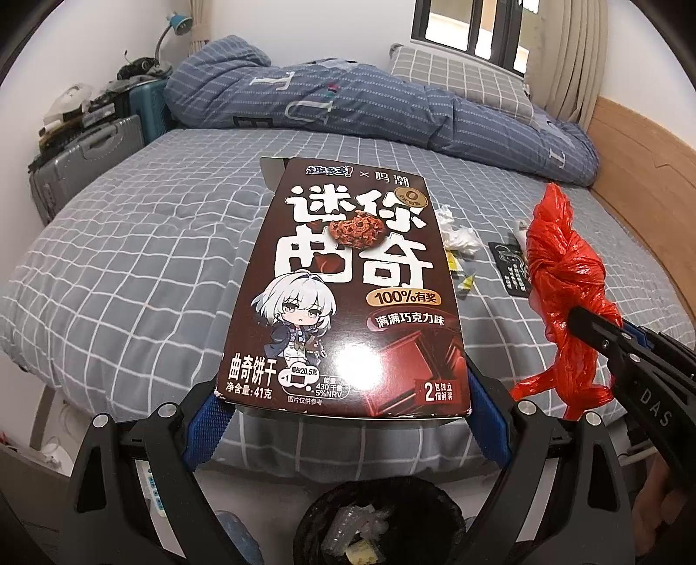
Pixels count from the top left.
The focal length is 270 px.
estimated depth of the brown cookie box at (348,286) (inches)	4.1
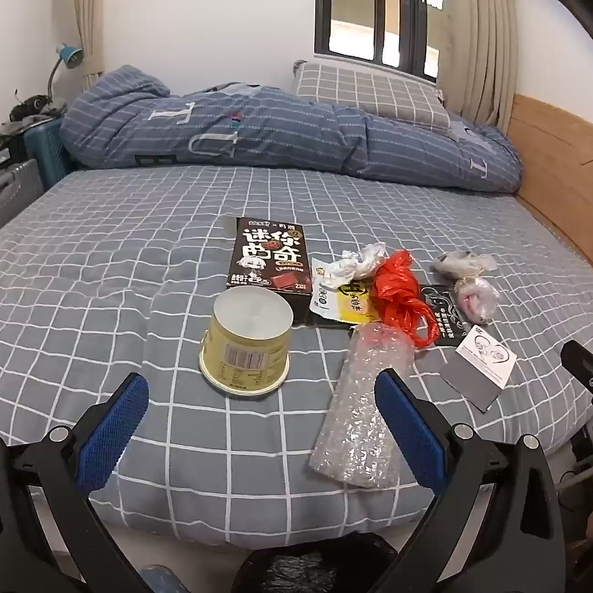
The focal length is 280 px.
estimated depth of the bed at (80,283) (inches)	13.7
